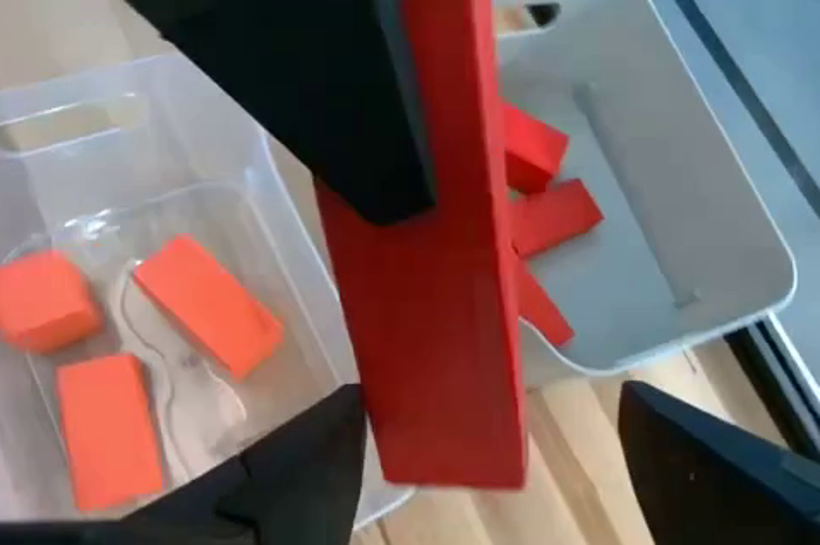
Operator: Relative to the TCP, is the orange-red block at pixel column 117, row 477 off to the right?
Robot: No
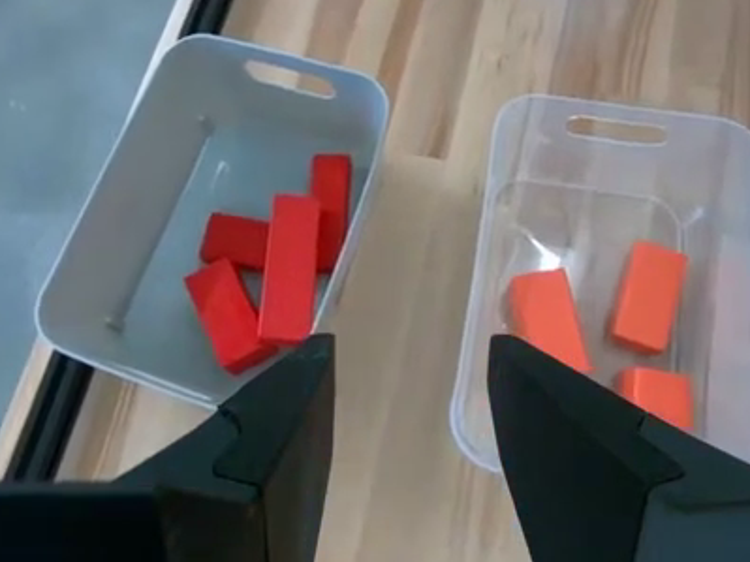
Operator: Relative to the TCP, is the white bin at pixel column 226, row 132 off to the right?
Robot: No
